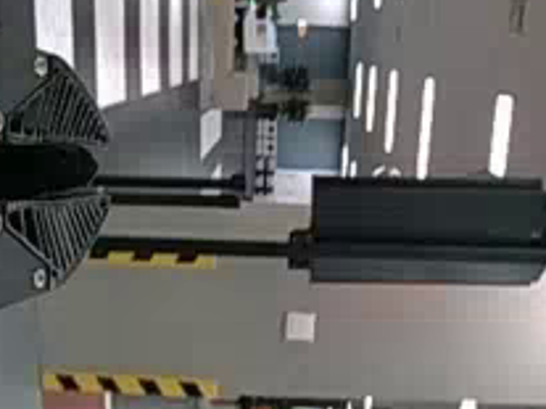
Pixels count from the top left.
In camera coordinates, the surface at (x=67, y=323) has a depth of 2.45 m.
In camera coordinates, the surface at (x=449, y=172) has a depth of 5.32 m.
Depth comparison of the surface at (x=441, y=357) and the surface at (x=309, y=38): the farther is the surface at (x=309, y=38).
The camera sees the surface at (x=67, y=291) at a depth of 2.42 m.
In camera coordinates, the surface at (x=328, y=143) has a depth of 11.69 m.
